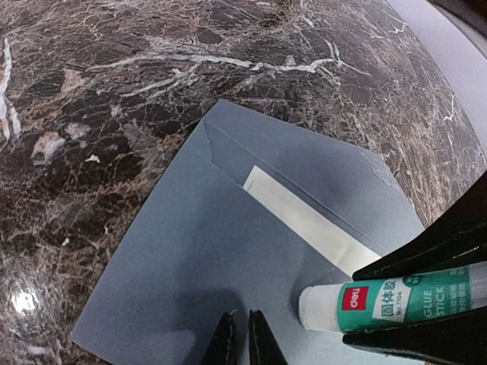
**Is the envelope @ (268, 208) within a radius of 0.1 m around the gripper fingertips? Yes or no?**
Yes

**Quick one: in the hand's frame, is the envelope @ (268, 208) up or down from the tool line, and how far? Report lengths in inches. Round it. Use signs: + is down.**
-1

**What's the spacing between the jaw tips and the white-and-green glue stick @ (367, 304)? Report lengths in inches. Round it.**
2

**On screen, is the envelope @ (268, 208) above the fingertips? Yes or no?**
Yes

